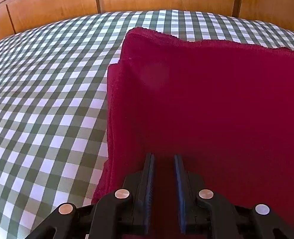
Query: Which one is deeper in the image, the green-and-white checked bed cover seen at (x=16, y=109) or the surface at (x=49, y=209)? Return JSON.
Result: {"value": "green-and-white checked bed cover seen at (x=16, y=109)"}
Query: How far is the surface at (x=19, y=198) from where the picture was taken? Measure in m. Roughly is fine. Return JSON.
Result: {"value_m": 0.12}
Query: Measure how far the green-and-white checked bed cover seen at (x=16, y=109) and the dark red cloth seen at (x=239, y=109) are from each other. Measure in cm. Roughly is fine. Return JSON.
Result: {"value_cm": 27}
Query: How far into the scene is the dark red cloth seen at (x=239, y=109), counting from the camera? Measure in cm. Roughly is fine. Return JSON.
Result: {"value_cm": 15}
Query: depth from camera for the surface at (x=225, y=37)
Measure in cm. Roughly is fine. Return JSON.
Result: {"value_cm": 29}
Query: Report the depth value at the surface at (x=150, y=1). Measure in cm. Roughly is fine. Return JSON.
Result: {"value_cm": 43}
